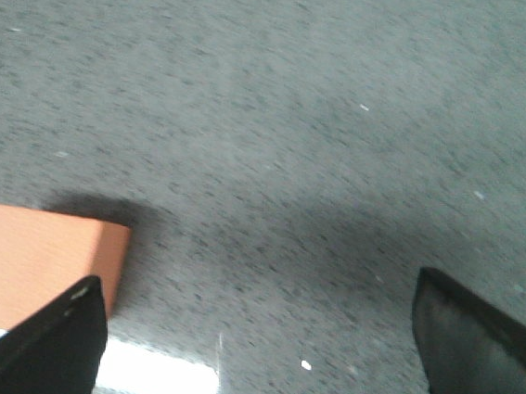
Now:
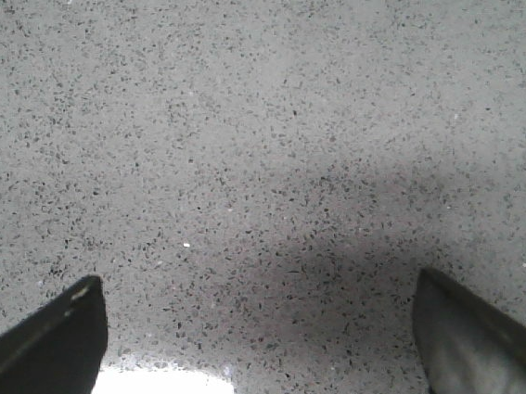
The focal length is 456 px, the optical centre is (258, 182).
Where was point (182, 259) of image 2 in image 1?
out of view
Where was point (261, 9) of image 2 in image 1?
hidden
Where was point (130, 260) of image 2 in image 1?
out of view
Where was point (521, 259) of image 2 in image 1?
out of view
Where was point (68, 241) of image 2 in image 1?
out of view
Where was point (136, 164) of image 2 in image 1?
out of view
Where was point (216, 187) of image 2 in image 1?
out of view
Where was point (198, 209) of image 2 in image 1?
out of view
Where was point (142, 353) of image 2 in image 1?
out of view
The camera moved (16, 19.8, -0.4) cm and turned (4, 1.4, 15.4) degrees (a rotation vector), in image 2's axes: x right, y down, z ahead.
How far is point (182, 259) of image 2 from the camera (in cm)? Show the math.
In image 1: out of view, so can't triangulate
Depth ≈ 24.8 cm
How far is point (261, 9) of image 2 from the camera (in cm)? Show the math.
In image 1: hidden, so can't triangulate
Depth ≈ 28.7 cm
